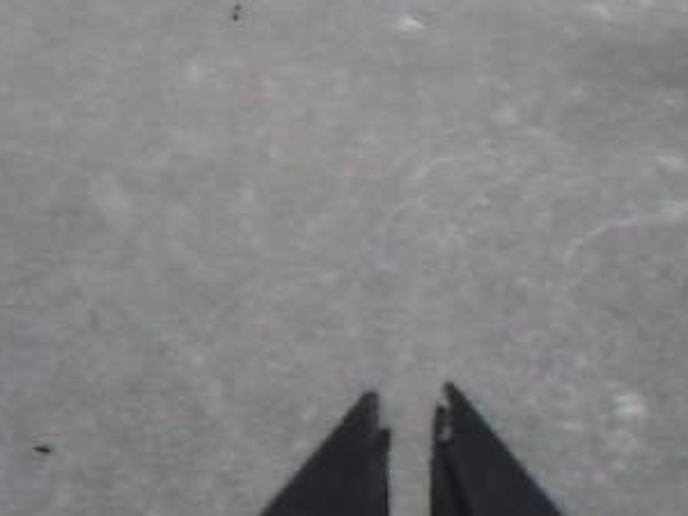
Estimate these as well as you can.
The spot at pixel (622,221) from the spot at pixel (49,358), distance?
a: 4 in
b: 8 in
Answer:
b
The spot at pixel (668,219) from the spot at pixel (287,248), distance?
a: 10 in
b: 5 in
c: 2 in
d: 3 in
Answer:
b
The spot at pixel (663,237) from the spot at pixel (652,370), distance?
a: 4 in
b: 2 in
c: 7 in
d: 3 in
Answer:
d
Tell me whether the spot at pixel (69,448) is closer to the camera than the spot at pixel (668,219).
a: Yes
b: No
Answer:
a
Tell me the distance from the camera to the spot at pixel (663,237).
a: 32 in
b: 14 in
c: 9 in
d: 21 in
Answer:
b
Does the spot at pixel (652,370) lie farther from the camera than the spot at pixel (622,221)?
a: No
b: Yes
Answer:
a
Is the spot at pixel (287,248) or is the spot at pixel (49,358) the farther one from the camera?
a: the spot at pixel (287,248)
b: the spot at pixel (49,358)
Answer:
a
